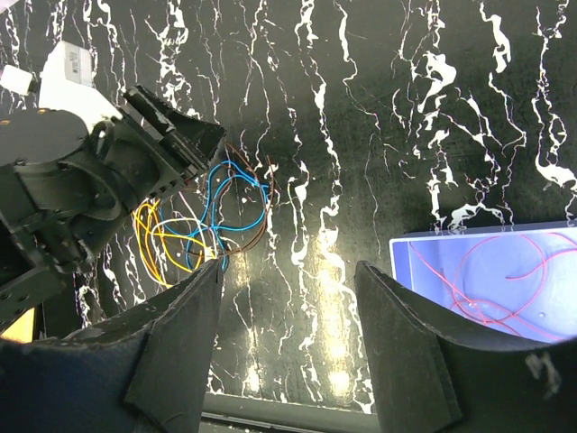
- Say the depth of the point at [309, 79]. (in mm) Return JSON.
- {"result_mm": 402}
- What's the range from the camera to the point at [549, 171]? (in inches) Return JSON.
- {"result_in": 12.0}
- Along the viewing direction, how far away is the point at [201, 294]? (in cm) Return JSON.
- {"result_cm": 11.2}
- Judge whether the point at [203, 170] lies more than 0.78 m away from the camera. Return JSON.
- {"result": false}
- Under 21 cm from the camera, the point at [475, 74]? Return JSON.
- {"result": false}
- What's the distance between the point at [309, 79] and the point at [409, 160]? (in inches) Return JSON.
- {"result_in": 5.8}
